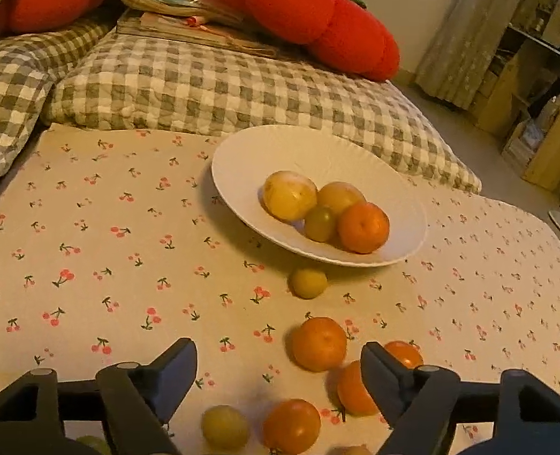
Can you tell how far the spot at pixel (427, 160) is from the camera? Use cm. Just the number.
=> 53.6
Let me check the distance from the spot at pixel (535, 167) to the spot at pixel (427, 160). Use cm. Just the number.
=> 168.8
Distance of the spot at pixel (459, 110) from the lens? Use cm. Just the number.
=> 233.5
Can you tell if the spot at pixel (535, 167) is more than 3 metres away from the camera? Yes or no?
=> No.
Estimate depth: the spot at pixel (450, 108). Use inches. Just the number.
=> 92.2
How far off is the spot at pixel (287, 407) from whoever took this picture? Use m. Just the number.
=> 0.216
